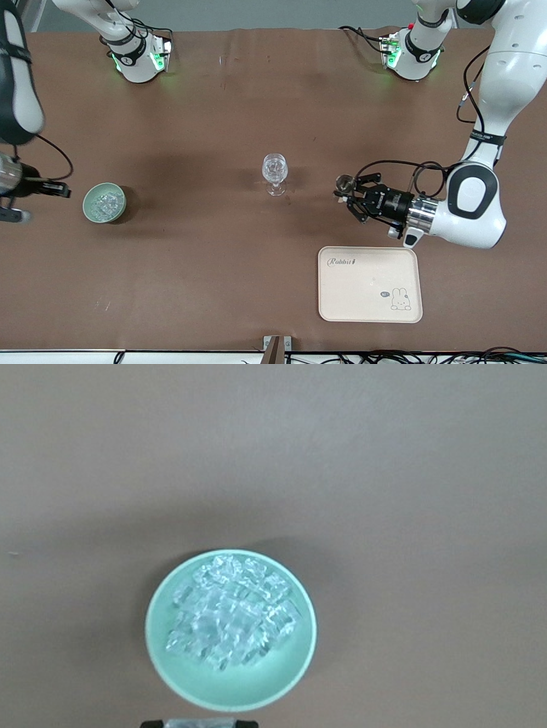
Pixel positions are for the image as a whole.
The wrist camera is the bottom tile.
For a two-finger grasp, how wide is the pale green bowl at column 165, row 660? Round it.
14 cm
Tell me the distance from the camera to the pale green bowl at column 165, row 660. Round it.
39 cm
